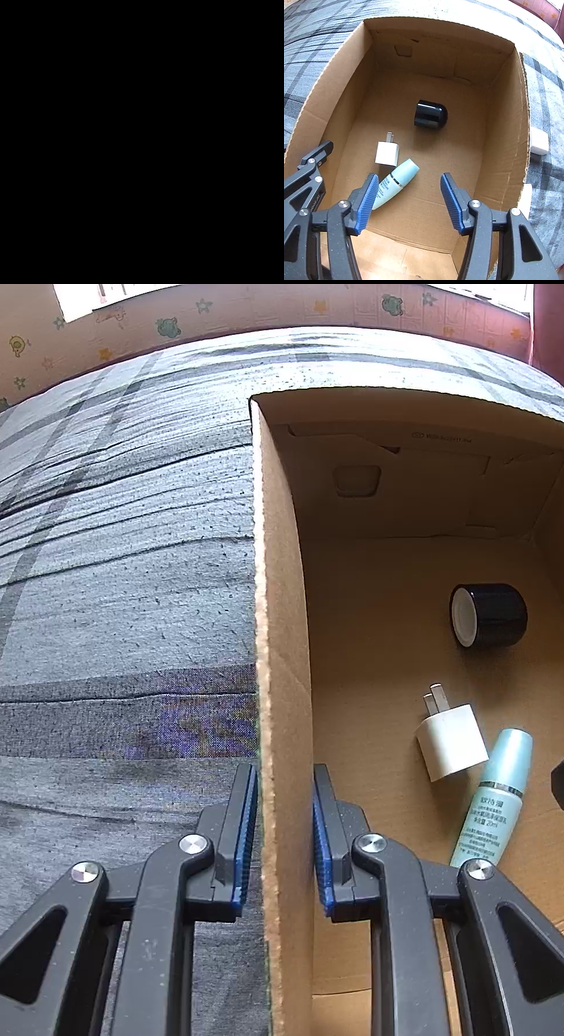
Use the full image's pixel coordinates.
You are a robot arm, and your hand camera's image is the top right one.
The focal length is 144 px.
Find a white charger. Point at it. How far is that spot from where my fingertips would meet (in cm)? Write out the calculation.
Where the fingertips would meet: pixel (411, 178), depth ≈ 12.9 cm
White charger: pixel (387, 157), depth ≈ 18.2 cm
Forward = object depth - fingertip depth = 18.2 - 12.9 = 5.3 cm
Right of the fingertips ≈ -3.0 cm
Down from the fingertips ≈ -1.4 cm
Distance = √(forward² + right² + down²) = √(5.3² + (-3.0)² + (-1.4)²) = 6.2 cm
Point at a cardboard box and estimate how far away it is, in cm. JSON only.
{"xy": [506, 140], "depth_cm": 13.3}
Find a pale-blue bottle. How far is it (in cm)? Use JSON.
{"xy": [395, 183], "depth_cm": 17.2}
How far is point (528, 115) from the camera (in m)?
0.09
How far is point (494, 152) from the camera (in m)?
0.16
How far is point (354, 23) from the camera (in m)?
0.32
